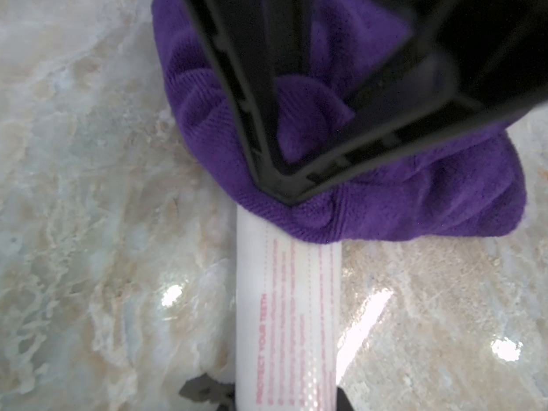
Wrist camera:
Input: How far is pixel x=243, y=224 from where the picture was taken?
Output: Roughly 10.4 cm from the viewpoint.
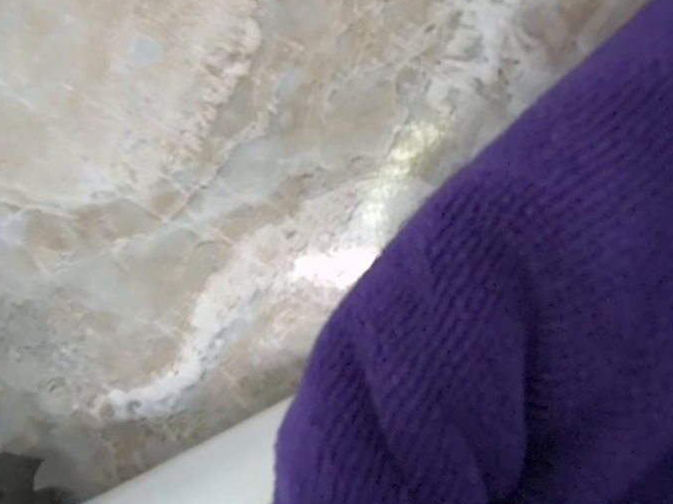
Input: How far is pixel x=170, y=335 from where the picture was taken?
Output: Roughly 14.0 cm from the viewpoint.
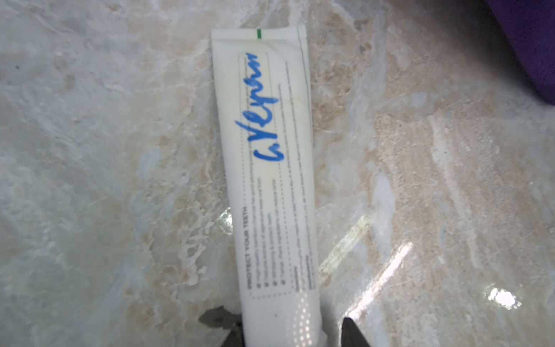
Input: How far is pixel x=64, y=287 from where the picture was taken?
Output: Roughly 9.8 cm from the viewpoint.
